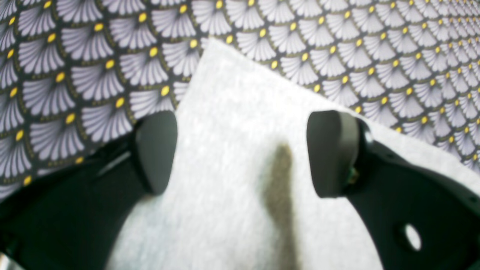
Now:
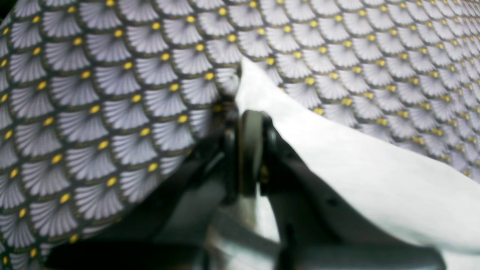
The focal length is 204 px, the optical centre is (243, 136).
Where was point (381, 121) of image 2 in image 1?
hidden
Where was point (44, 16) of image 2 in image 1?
out of view
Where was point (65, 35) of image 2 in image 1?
out of view
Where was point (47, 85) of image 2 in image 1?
out of view
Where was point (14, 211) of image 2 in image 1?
out of view
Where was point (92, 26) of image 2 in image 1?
out of view
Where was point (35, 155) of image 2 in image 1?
out of view
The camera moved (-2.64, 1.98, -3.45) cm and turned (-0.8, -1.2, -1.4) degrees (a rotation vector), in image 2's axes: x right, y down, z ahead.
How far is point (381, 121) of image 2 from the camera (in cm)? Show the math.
In image 1: hidden, so can't triangulate
Depth by eye ≈ 19.1 cm
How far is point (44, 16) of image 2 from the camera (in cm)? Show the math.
In image 1: out of view, so can't triangulate
Depth by eye ≈ 15.6 cm
